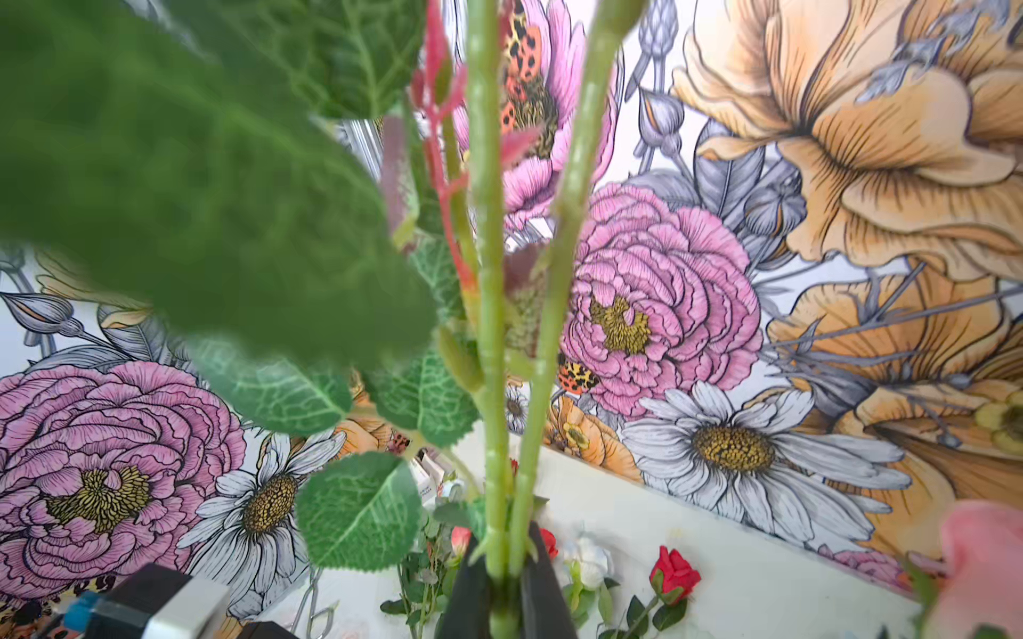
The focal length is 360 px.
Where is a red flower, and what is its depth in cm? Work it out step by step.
Location: (673, 578)
Endpoints: (654, 591), (685, 560)
Apparent span = √((685 - 654)² + (591 - 560)²) = 44 px
Physical span ≈ 5.6 cm
Distance from the camera = focal length · physical span / apparent span = 360 · 5.6 / 44 = 45.8 cm
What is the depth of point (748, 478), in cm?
52.3
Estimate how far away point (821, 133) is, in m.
0.33
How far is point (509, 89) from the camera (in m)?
0.49
